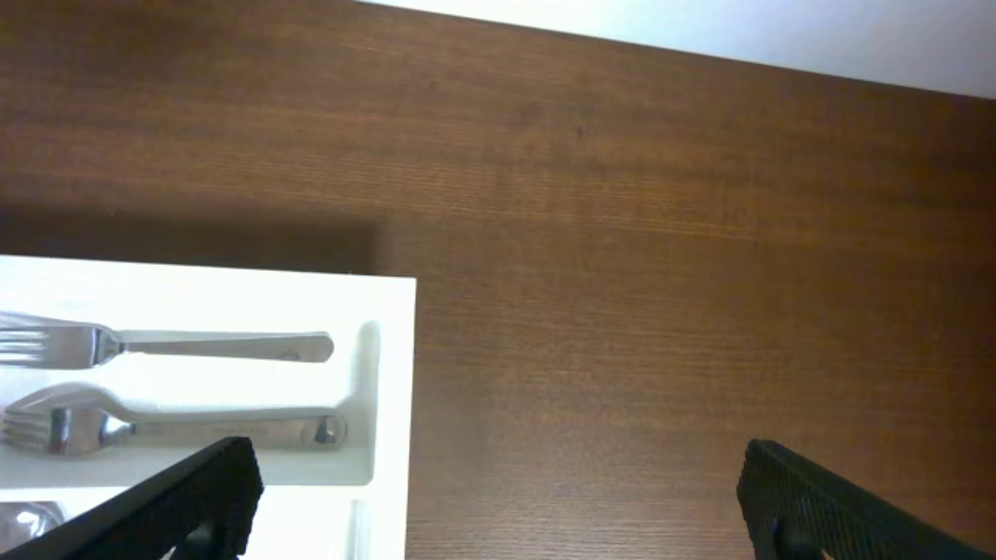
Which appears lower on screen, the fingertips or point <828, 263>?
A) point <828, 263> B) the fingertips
B
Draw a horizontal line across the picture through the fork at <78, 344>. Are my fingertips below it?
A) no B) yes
B
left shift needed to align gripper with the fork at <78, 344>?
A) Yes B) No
A
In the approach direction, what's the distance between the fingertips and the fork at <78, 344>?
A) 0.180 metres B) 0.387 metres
A
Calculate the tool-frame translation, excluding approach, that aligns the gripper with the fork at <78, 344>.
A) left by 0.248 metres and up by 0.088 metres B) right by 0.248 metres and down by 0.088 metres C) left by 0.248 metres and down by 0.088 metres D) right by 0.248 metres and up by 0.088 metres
C
